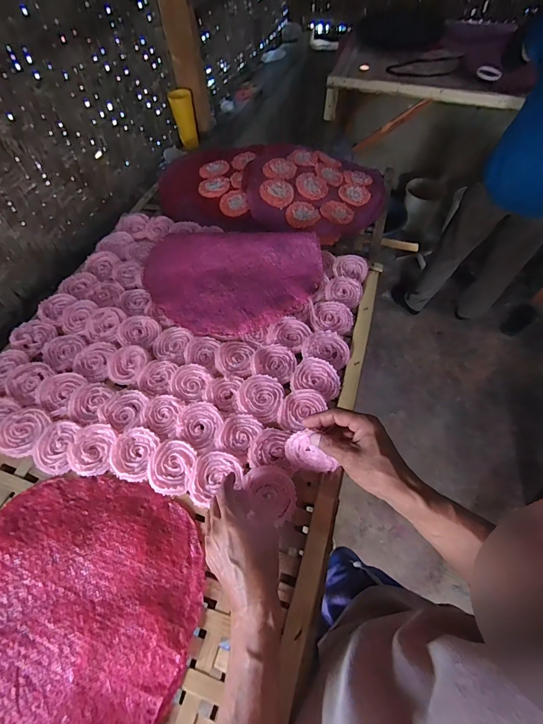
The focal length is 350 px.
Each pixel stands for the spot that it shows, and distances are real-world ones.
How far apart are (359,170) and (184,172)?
0.447 metres

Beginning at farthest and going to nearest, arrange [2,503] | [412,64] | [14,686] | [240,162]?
1. [412,64]
2. [240,162]
3. [2,503]
4. [14,686]

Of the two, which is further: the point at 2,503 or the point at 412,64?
the point at 412,64

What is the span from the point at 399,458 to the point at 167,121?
1157 mm

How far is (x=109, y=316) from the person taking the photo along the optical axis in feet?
2.054

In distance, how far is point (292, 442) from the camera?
0.458 meters

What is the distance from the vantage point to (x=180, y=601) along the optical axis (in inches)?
16.14

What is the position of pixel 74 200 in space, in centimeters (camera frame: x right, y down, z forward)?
(-47.1, -38.6, 82.4)

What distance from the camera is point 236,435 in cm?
51.5

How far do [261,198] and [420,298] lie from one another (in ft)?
3.628

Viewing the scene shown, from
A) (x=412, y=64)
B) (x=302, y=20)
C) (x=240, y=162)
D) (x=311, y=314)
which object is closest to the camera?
(x=311, y=314)

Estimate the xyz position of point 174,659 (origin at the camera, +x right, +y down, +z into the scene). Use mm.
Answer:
(-107, 327, 379)

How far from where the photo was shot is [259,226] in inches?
31.38

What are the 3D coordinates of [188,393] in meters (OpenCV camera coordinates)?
(-0.133, 0.049, 0.551)

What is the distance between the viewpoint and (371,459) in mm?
376

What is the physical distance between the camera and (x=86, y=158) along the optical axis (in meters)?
0.817

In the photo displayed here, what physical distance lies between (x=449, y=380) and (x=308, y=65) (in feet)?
5.333

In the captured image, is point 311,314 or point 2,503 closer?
point 2,503

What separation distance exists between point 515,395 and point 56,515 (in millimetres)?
1664

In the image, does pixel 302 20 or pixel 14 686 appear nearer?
pixel 14 686

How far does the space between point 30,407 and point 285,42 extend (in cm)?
175.7

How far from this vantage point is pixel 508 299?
163.4 centimetres

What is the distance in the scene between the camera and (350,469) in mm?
390
